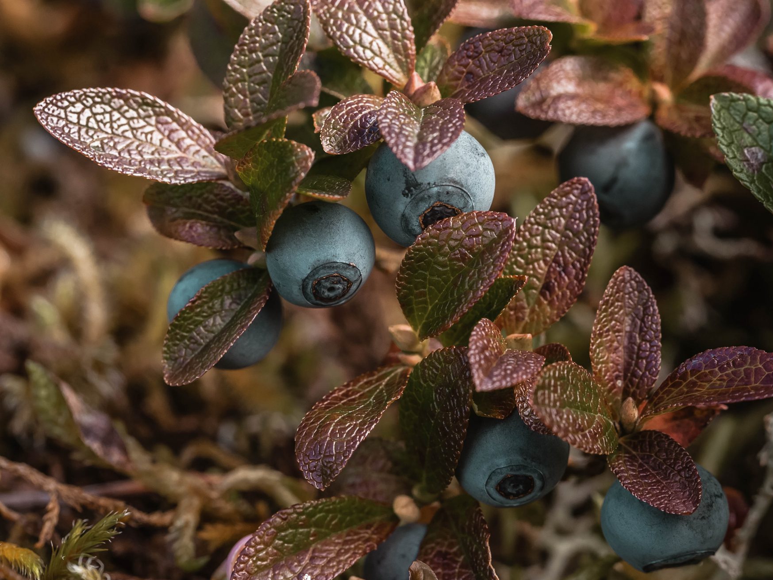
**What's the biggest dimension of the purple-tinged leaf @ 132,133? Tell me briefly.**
Probably 0.014 m.

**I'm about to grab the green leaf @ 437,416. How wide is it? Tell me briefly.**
Around 0.005 m across.

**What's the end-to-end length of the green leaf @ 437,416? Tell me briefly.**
About 0.010 m.

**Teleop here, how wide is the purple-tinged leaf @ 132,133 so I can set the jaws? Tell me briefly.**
roughly 0.006 m

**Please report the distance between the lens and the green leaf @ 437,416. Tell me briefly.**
Roughly 0.071 m from the viewpoint.

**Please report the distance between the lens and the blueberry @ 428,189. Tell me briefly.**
Roughly 0.070 m from the viewpoint.

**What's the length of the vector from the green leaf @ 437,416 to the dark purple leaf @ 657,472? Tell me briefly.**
About 0.016 m, straight-line.

